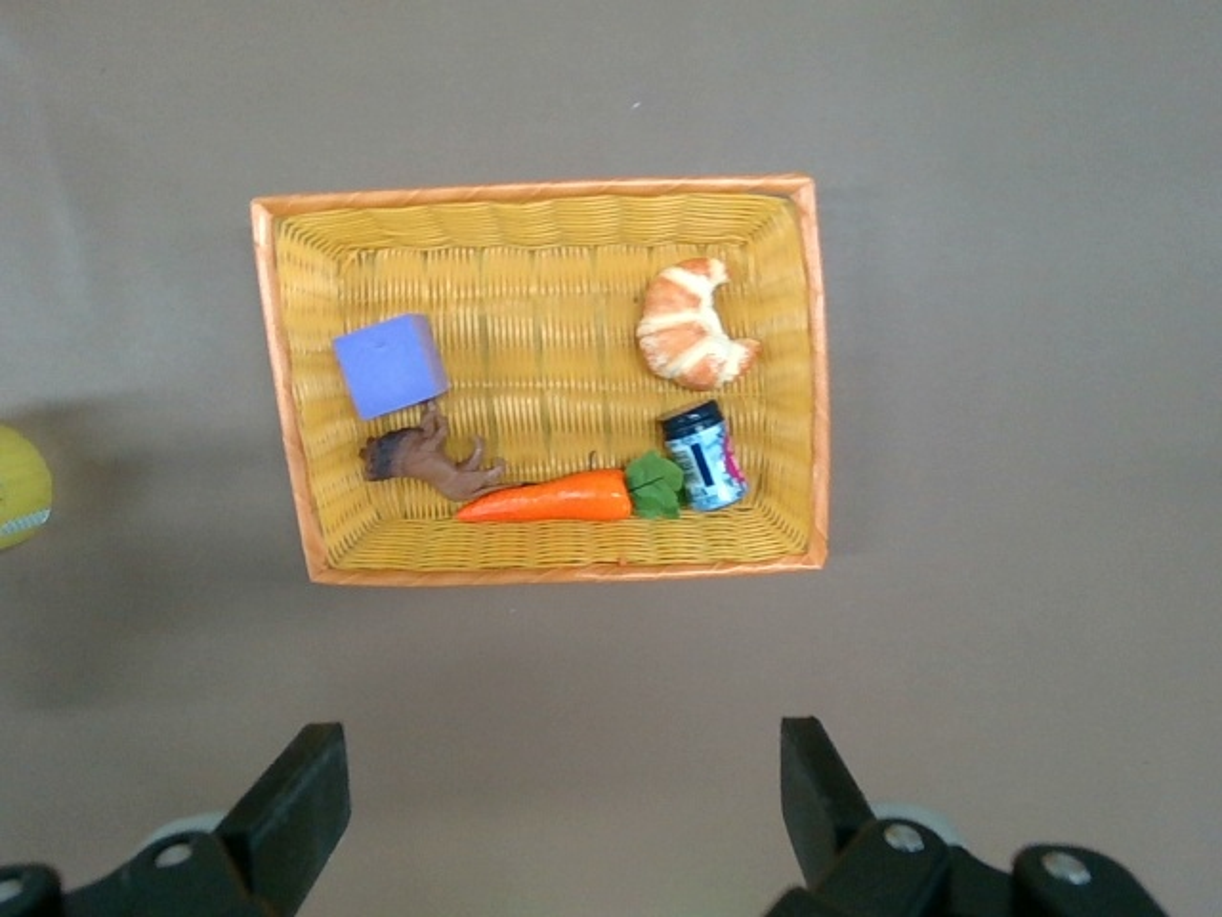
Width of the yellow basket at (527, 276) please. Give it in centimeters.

39.1 cm.

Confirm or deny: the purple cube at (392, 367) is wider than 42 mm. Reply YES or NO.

YES.

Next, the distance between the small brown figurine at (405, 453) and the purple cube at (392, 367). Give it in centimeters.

7.4 cm.

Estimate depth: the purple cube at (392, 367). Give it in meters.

0.523 m.

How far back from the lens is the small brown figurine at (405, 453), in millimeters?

564 mm.

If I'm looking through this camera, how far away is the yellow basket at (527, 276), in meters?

0.572 m.

